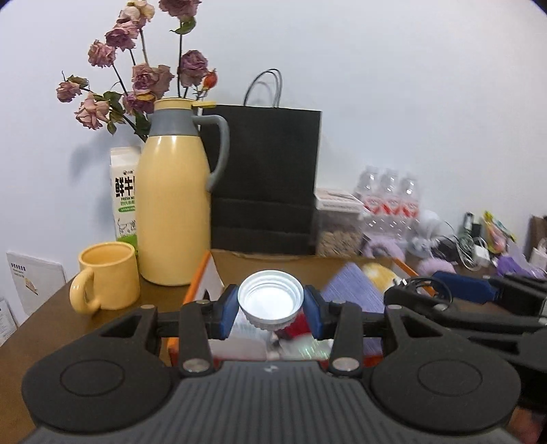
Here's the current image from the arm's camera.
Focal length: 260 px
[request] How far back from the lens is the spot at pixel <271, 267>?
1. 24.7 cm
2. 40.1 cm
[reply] 2
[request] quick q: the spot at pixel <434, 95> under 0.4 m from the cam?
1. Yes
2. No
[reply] 2
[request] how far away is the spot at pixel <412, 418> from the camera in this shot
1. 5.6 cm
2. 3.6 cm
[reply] 2
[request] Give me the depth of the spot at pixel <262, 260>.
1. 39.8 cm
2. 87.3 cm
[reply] 1
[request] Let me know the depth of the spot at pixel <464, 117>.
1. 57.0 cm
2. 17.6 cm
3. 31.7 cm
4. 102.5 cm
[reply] 1
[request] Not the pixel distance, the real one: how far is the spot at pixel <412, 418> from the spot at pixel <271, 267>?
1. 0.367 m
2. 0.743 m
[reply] 1
